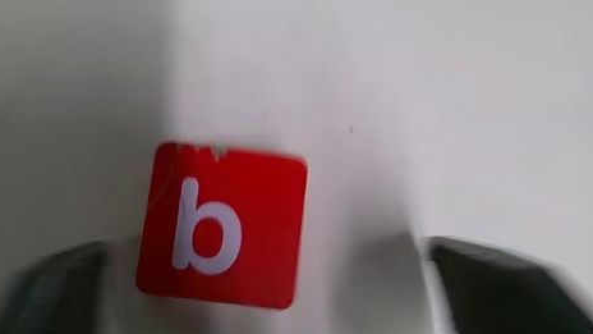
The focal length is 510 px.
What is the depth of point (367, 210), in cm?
10.8
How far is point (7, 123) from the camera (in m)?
0.109
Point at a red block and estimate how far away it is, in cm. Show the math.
Position in the image: (225, 207)
Endpoints: (146, 216), (299, 234)
Apparent size = √((299 − 146)² + (234 − 216)²) = 154 px
Actual size ≈ 3.0 cm
Distance = focal length × actual size / apparent size = 510 × 3.0 / 154 = 9.9 cm
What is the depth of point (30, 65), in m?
0.112
